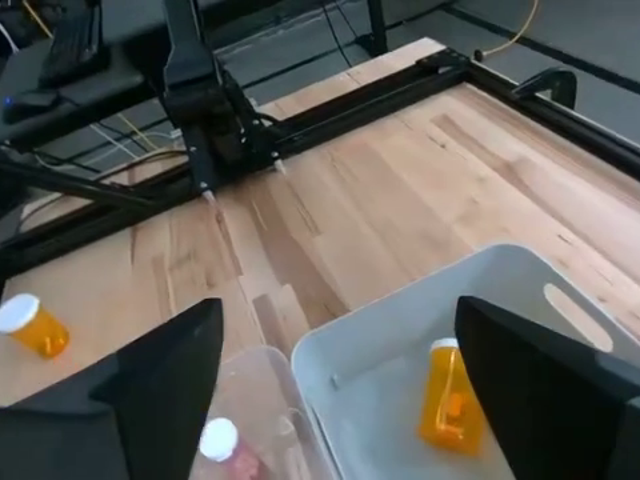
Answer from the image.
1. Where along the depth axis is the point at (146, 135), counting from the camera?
2464mm.
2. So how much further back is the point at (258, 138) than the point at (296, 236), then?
114mm.
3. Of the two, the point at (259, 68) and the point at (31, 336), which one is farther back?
The point at (259, 68).
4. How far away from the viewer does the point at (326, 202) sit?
536mm.
